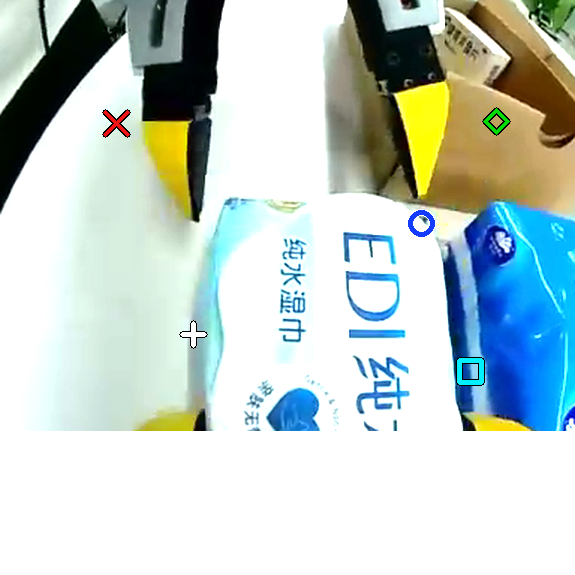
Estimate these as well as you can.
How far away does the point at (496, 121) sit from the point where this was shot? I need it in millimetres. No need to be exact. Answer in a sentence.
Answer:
The point at (496, 121) appears at a camera distance of 123 mm.
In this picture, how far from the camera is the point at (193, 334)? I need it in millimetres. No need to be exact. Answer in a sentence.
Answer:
As far as I can tell, the point at (193, 334) is 136 mm from the camera.
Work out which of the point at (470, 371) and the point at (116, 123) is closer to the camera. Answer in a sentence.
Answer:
The nearer to the camera, of the point at (470, 371) and the point at (116, 123), is the point at (470, 371).
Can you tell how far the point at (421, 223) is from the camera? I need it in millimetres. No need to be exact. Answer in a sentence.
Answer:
The depth of the point at (421, 223) is 105 mm.
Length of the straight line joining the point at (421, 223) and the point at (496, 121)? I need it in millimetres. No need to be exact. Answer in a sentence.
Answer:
The straight-line distance between the point at (421, 223) and the point at (496, 121) is 74 mm.
